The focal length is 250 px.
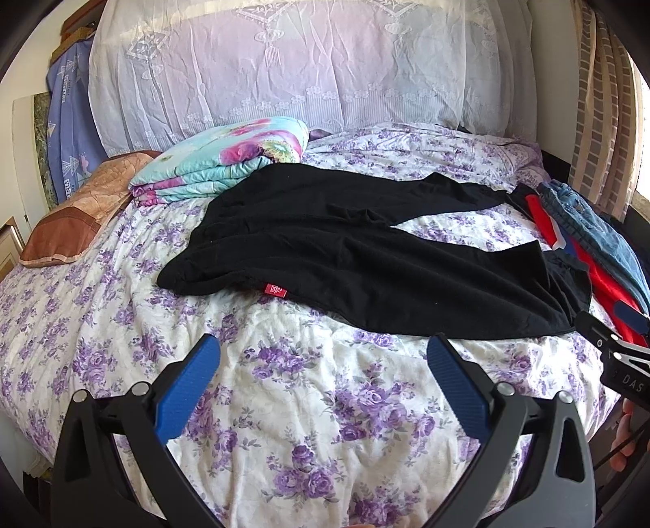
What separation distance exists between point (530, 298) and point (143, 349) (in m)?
0.48

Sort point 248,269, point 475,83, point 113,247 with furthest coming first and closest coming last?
point 475,83 > point 113,247 > point 248,269

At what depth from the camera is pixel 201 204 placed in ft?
1.64

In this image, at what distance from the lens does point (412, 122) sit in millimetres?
749

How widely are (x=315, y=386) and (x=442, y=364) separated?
12.3 cm

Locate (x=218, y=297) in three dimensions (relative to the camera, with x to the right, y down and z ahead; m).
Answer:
(-0.124, 0.037, 0.281)

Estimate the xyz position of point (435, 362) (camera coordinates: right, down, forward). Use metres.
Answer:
(0.051, 0.044, 0.099)

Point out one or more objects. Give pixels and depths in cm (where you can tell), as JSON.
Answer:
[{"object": "lace-covered headboard", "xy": [284, 69]}, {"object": "folded floral quilt", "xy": [228, 158], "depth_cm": 48.5}, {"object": "floral bedspread", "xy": [284, 406], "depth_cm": 16.7}, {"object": "brown pillow", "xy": [77, 215]}, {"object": "small red tag", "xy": [275, 289], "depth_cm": 25.3}]

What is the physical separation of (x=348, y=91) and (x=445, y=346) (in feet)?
2.98

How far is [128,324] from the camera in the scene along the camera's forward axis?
0.771 feet

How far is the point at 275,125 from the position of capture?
651 millimetres

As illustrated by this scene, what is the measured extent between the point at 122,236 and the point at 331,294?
426mm

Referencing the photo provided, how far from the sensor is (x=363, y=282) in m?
0.30

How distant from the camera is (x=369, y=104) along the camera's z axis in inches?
29.23

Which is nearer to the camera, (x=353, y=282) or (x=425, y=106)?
(x=353, y=282)

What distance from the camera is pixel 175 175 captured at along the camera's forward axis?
1.627 feet

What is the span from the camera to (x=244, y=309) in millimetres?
257

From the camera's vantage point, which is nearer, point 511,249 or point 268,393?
point 268,393
